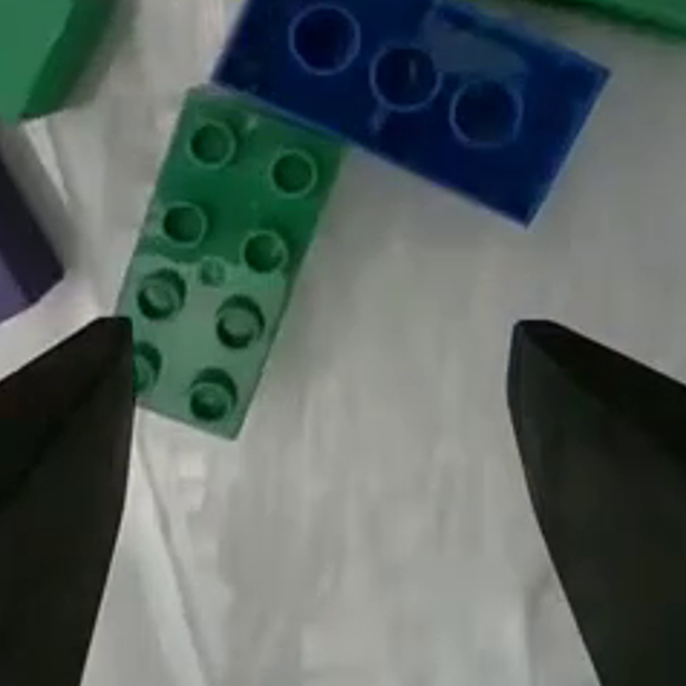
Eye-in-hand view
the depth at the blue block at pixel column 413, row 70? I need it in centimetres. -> 16.9 cm
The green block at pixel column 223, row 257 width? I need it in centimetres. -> 3.1 cm
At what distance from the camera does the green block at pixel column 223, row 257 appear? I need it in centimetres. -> 17.9 cm
